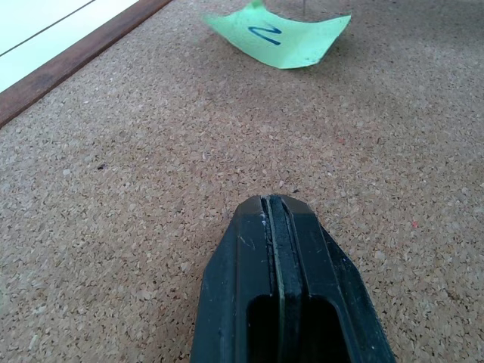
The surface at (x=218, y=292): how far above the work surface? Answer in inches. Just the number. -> 1.2
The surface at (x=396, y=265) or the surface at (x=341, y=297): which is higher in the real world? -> surface at (x=341, y=297)
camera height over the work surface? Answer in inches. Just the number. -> 3.7
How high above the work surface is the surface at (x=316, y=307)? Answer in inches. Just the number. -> 1.2
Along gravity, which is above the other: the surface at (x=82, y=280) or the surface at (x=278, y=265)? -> surface at (x=278, y=265)
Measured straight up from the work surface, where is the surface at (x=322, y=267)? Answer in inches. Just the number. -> 1.2
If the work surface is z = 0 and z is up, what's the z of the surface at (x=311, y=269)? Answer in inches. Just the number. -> 1.2
